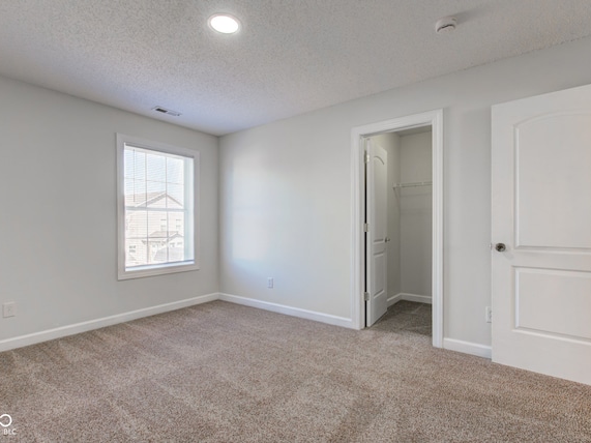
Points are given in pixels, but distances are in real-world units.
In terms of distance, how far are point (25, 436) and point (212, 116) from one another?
3.32 meters

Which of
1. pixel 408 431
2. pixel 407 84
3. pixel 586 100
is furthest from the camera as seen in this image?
pixel 407 84

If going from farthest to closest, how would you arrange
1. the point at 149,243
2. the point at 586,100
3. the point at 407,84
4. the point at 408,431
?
the point at 149,243
the point at 407,84
the point at 586,100
the point at 408,431

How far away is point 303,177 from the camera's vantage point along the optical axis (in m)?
3.87

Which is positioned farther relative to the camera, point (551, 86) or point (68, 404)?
point (551, 86)

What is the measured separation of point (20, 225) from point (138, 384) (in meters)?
1.97

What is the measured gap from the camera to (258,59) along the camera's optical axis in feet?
8.51

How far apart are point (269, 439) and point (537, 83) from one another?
3.12 meters

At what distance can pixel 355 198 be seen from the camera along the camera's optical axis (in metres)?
3.42

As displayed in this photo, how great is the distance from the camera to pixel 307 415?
189 centimetres

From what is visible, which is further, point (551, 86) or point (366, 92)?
point (366, 92)

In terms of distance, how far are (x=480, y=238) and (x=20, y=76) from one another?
431cm

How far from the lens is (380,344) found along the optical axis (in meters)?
2.98

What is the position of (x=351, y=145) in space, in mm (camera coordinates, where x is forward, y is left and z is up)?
(3450, -610, 829)

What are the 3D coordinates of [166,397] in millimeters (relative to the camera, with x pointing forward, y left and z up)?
(2099, 848, -1158)

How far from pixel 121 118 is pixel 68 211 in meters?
1.22

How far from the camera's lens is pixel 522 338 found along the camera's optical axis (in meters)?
2.41

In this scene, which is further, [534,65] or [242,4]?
[534,65]

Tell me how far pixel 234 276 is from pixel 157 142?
2096mm

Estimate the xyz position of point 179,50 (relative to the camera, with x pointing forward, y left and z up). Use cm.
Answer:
(245, 89, 131)

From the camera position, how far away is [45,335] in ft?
10.3

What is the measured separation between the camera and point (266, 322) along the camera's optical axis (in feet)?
12.1

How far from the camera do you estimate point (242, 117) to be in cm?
398
